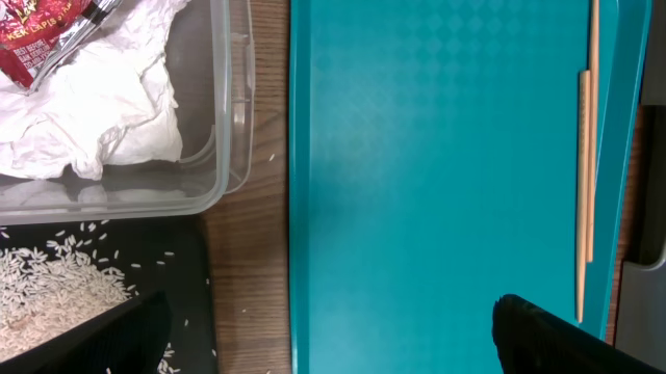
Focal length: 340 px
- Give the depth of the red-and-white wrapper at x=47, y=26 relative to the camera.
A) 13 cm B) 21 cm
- B) 21 cm
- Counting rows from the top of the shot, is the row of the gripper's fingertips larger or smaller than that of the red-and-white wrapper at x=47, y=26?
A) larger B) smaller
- A) larger
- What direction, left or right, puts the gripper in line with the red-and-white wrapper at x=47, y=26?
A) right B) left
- B) left
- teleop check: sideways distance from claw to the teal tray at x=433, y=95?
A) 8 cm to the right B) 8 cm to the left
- A) 8 cm to the right
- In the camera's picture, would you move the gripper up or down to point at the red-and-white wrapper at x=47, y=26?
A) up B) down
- A) up
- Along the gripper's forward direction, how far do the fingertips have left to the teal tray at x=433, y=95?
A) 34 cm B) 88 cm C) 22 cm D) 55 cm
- C) 22 cm
